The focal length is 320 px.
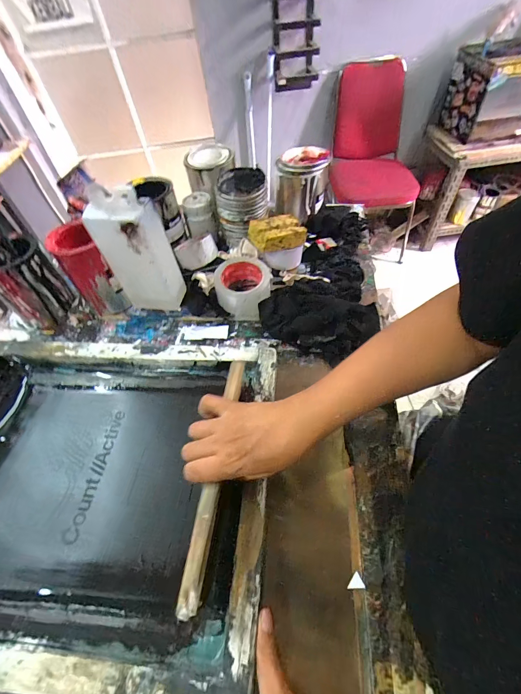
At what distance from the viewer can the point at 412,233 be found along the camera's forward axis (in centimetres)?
194.4

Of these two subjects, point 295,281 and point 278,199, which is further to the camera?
point 278,199

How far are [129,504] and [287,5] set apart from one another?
195.5 cm

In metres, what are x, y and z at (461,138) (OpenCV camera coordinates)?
(1.010, -1.047, 1.585)

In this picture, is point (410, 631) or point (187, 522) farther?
point (187, 522)

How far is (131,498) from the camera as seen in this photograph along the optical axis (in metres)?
0.423

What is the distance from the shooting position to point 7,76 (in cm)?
151.8

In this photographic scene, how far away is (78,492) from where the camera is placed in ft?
1.410

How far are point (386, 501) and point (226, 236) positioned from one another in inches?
22.38

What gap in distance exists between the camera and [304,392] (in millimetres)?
367

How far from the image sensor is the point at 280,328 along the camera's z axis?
1.864ft

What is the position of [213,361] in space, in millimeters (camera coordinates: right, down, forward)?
(-77, 23, 515)

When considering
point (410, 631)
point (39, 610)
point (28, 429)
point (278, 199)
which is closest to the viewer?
point (410, 631)

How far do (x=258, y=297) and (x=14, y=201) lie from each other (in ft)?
6.184

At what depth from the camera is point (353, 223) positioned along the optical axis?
715 millimetres

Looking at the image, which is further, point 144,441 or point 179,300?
point 179,300

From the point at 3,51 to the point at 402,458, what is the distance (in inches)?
90.36

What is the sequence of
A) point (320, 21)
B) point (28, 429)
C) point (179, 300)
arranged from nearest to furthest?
point (28, 429), point (179, 300), point (320, 21)

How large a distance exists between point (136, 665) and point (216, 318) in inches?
18.35

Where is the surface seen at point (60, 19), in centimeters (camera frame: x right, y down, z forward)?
(-92.3, -151.3, 145.9)

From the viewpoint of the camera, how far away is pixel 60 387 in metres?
0.534

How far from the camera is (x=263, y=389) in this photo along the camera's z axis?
470mm

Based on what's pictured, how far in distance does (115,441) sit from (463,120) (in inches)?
78.40
